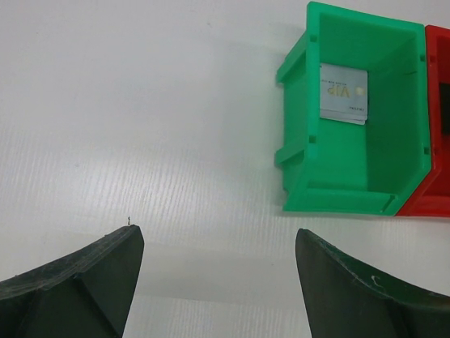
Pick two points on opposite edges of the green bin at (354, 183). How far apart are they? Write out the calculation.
True size ≈ 13.0 cm
Edges: (284, 107), (427, 110)
Apparent size = √((427 − 284)² + (110 − 107)²) = 143 px
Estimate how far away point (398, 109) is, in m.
0.31
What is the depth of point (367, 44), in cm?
30.9
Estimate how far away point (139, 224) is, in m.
0.30
